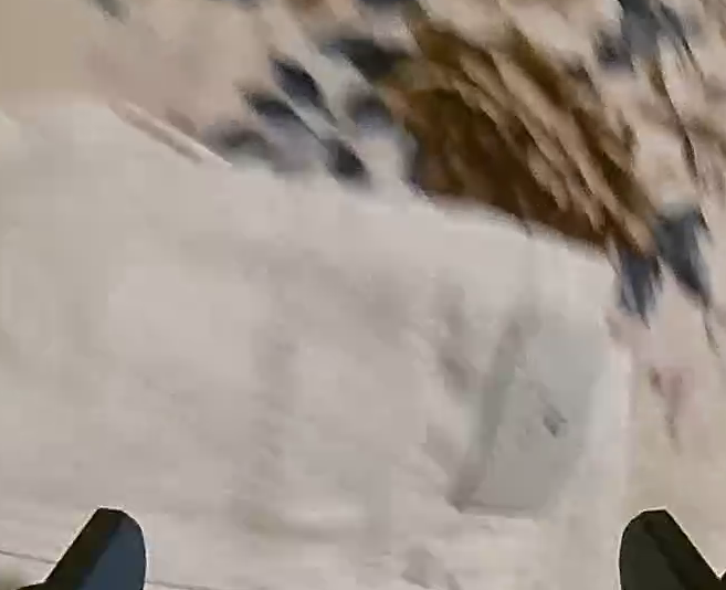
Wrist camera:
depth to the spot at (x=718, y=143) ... 37.0 centimeters
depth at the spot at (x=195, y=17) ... 27.0 centimeters
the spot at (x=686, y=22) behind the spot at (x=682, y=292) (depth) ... 10.6 centimeters
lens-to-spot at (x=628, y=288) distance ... 29.6 centimeters
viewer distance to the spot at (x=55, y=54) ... 24.1 centimeters
